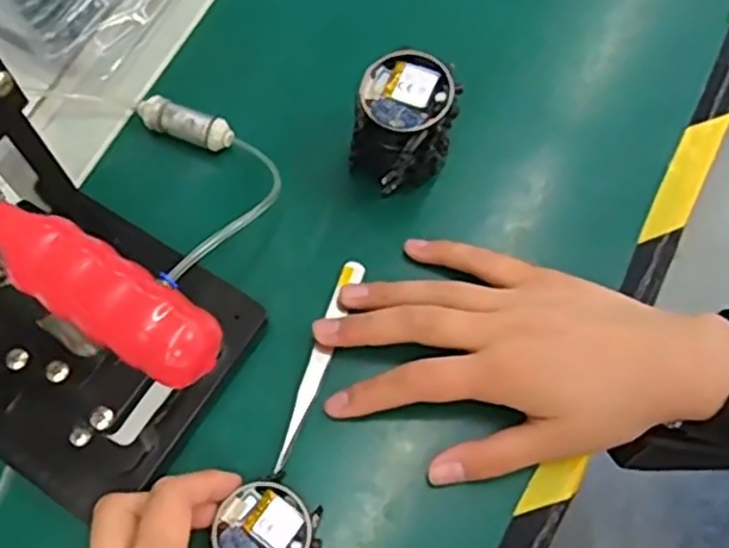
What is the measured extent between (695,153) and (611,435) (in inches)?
6.74

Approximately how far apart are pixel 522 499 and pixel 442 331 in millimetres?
87

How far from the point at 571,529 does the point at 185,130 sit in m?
0.375

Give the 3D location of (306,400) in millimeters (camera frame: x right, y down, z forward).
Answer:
(-28, 62, 364)

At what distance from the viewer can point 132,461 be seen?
336 mm

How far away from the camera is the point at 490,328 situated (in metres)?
0.353

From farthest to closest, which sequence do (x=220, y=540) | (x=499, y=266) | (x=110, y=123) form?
(x=110, y=123)
(x=499, y=266)
(x=220, y=540)

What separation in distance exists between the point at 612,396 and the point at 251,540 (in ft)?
0.575

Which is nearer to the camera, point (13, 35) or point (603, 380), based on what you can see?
point (603, 380)

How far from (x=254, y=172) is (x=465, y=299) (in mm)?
143

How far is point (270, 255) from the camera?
15.72 inches

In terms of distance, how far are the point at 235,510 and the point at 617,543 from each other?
300mm

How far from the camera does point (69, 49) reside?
41.9 cm

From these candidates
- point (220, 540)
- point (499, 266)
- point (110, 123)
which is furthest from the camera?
point (110, 123)

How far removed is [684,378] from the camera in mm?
336

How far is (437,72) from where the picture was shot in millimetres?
376

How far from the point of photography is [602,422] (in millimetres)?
344

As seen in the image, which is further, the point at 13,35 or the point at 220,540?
the point at 13,35

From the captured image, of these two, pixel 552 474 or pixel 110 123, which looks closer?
pixel 552 474

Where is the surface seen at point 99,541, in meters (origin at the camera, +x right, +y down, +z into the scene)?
(-0.109, 0.111, 0.302)

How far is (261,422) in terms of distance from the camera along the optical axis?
0.362m

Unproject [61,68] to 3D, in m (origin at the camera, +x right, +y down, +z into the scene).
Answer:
(-0.169, -0.114, 0.417)

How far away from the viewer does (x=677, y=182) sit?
412 mm
